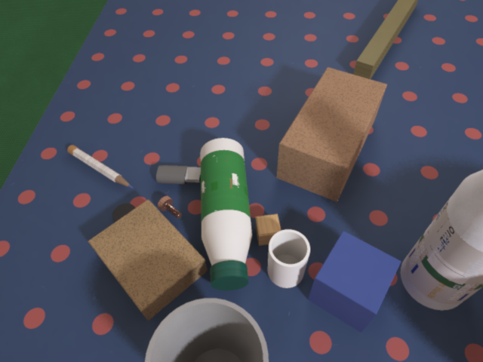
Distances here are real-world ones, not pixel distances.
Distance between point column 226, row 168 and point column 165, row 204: 0.069 metres
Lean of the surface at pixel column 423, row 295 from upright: 1°
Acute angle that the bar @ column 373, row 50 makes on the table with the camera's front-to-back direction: 34°
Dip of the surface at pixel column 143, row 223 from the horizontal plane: 0°
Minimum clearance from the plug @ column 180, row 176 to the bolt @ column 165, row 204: 0.019 metres
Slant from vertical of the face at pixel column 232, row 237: 67°
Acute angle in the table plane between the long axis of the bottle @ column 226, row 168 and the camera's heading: 2°
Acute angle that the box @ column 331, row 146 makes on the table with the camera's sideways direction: 62°
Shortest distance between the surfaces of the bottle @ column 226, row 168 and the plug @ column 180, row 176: 0.003 metres
